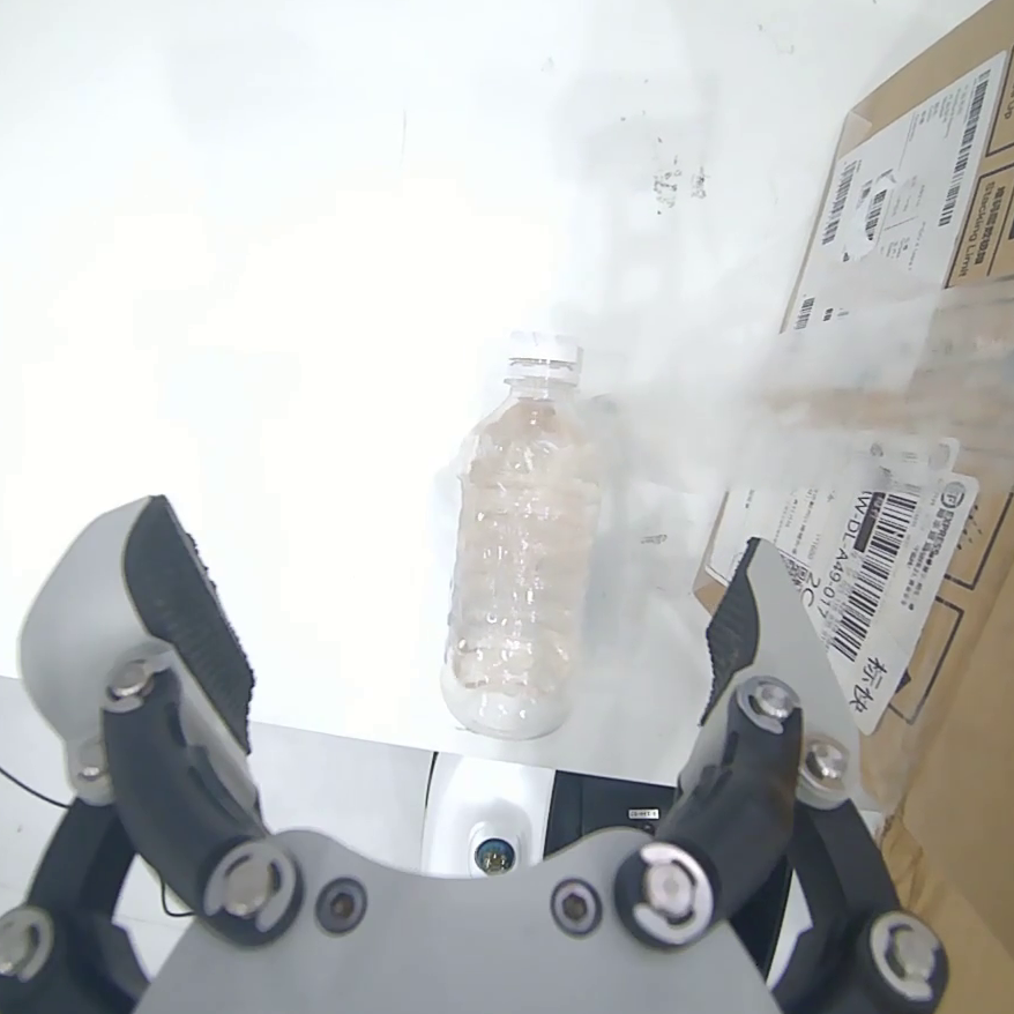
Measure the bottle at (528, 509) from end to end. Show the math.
True span ≈ 19.4 cm
Edge pixels: (507, 738), (545, 335)
Span in pixels = √((545 − 507)² + (738 − 335)²) = 405 px
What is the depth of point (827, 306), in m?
0.219
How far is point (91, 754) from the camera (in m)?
0.080
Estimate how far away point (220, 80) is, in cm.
24.4
